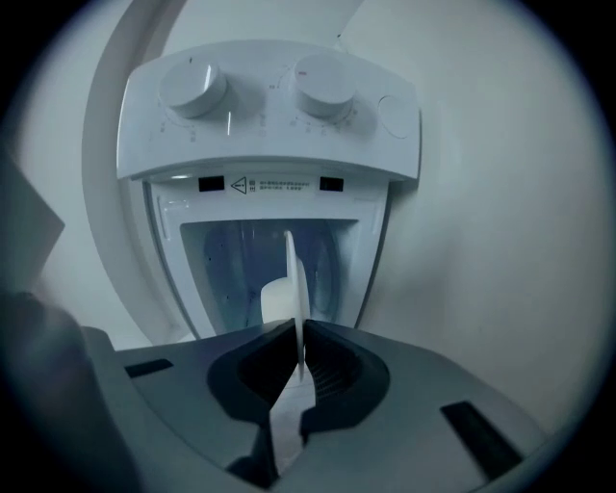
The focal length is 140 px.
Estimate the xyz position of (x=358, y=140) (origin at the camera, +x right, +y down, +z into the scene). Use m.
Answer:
(0.033, -0.071, 0.082)

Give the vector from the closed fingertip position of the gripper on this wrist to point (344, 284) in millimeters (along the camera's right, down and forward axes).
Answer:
(53, -3, 74)

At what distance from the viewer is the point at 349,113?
0.072 metres

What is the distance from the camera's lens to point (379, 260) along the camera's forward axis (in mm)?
190

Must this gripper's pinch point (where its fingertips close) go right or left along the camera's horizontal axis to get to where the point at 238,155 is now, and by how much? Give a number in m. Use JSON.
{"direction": "left", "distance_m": 0.033}

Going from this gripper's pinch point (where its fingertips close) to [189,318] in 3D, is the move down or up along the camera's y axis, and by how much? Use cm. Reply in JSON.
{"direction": "down", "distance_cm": 3.4}

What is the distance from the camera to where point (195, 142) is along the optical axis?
0.199ft

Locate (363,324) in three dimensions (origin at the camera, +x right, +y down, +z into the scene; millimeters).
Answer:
(94, 135, 221)

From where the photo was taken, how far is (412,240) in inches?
5.43

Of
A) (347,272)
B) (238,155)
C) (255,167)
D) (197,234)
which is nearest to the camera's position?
(238,155)

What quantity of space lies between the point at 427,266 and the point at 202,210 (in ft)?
0.693

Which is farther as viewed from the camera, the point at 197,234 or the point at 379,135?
the point at 197,234

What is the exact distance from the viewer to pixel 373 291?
0.657ft

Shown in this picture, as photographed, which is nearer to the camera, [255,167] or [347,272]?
[255,167]

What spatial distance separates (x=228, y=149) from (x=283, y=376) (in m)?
0.151

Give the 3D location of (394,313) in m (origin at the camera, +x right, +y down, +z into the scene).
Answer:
(0.109, 0.086, 0.159)

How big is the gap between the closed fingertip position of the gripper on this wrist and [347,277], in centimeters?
8.8

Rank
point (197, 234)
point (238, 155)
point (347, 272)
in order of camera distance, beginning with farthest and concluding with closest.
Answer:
point (347, 272)
point (197, 234)
point (238, 155)

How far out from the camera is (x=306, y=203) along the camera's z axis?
0.122 m

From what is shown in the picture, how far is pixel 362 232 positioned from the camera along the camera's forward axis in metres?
0.149

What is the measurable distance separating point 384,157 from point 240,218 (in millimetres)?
123

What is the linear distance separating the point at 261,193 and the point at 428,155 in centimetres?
16.4

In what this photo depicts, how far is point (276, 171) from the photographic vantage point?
0.103 metres

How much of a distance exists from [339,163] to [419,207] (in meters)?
0.102

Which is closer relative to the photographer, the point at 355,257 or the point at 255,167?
the point at 255,167

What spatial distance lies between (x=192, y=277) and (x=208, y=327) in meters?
0.076

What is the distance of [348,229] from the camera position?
15.9 cm
